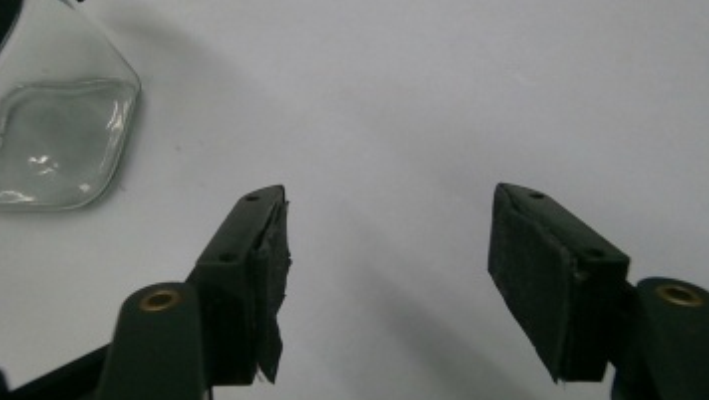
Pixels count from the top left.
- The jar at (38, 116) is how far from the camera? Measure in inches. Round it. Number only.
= 8
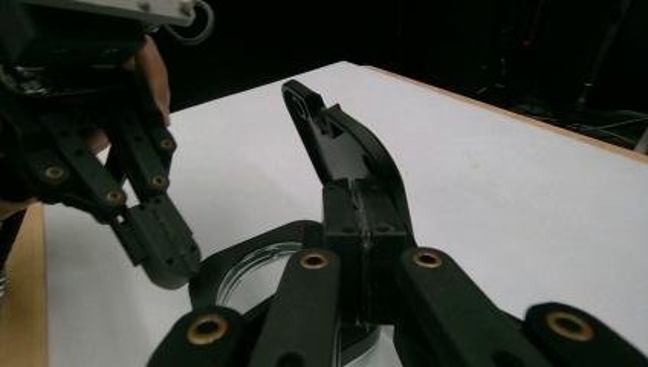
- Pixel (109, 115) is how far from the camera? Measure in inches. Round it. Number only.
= 6
